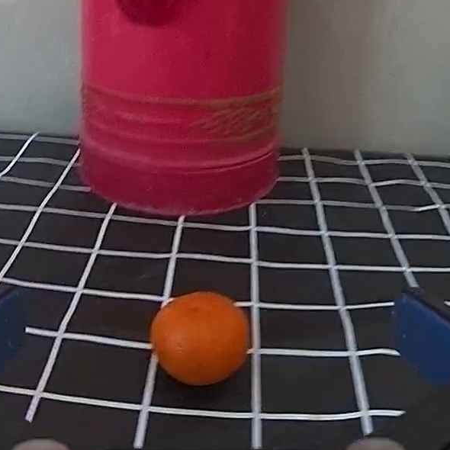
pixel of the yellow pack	not in the image
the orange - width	40 millimeters
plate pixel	not visible
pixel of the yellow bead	can't see any yellow bead
